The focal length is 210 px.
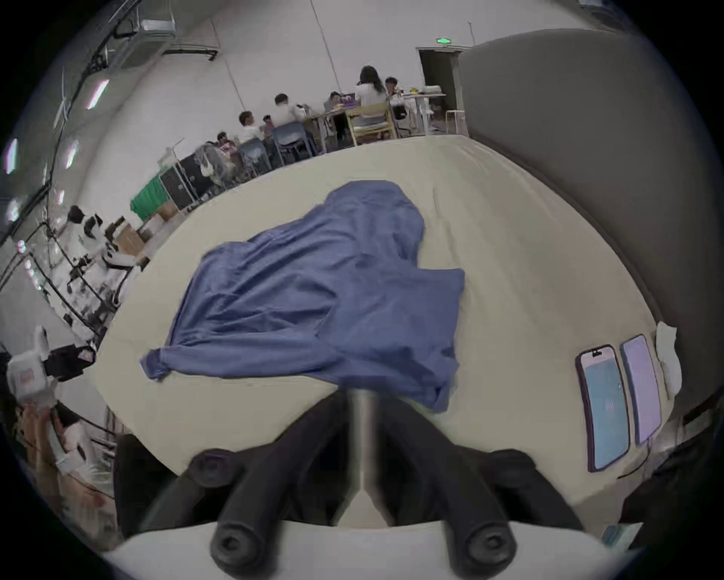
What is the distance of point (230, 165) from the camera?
298.0cm

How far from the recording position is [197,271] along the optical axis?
507 millimetres

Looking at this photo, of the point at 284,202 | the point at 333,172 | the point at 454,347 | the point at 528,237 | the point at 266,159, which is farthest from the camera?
the point at 266,159

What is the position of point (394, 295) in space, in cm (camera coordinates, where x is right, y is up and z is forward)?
(4.6, -0.8, 29.9)

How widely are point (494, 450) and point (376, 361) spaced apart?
17.3cm

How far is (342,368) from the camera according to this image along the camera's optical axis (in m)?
0.250

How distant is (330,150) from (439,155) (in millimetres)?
3487

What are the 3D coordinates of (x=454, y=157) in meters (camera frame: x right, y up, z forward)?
(0.360, 0.517, 0.682)

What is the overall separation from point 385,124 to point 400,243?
8.829ft

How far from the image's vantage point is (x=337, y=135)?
11.655 ft

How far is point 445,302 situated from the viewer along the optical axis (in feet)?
0.909

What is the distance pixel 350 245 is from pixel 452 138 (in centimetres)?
101.8

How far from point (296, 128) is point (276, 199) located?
98.87 inches

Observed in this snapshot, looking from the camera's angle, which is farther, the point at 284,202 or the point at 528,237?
the point at 284,202

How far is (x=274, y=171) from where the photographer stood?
3.929ft

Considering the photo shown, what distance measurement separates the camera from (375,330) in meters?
0.265

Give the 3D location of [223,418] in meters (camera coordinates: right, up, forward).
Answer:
(-0.201, -0.186, 0.232)

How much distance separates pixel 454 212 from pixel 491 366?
1.128 feet

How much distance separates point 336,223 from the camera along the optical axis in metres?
0.475

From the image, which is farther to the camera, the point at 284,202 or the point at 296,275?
the point at 284,202

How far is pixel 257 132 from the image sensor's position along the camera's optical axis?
2.483 m

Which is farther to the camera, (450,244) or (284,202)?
(284,202)

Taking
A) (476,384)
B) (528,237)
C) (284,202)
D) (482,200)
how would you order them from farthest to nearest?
(284,202) → (482,200) → (528,237) → (476,384)
